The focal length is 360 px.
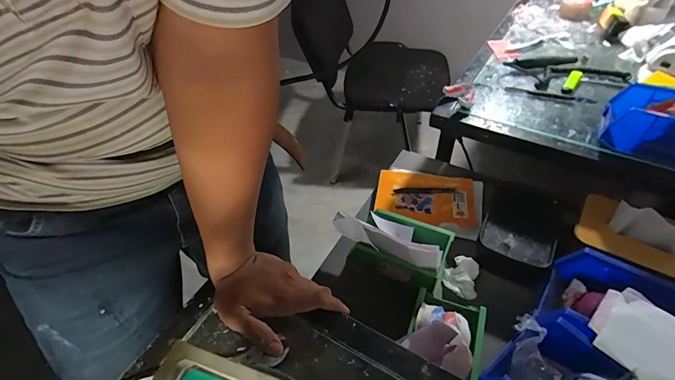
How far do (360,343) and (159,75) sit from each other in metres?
0.341

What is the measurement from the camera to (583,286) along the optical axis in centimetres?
56.1

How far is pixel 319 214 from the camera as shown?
1477 mm

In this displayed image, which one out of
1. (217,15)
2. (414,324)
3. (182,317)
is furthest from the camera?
(414,324)

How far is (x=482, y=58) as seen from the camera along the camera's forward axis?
0.849 m

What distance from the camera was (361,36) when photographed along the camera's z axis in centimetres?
159.0

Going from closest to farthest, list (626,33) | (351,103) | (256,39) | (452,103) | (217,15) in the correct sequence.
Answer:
(217,15), (256,39), (452,103), (626,33), (351,103)

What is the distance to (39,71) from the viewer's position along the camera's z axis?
0.833 feet

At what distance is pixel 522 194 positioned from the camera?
2.356 ft

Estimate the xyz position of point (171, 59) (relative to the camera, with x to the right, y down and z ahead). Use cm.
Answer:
(-12.6, -9.9, 26.9)

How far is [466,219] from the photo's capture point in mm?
719

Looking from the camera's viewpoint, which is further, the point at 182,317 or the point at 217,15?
the point at 182,317

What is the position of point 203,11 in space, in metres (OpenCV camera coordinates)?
(-0.089, -0.118, 0.237)

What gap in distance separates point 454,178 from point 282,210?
1.296 ft

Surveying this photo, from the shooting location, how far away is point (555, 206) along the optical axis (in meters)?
0.668

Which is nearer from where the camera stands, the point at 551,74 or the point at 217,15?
the point at 217,15

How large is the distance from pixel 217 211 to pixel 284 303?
135mm

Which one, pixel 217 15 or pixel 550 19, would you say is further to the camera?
pixel 550 19

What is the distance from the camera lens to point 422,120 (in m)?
1.734

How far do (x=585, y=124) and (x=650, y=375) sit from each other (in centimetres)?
43.5

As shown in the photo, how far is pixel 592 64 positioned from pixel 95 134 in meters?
0.921

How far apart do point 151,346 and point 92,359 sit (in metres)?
0.147

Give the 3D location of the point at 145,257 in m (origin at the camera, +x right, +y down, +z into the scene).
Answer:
(-0.258, 0.090, 0.479)
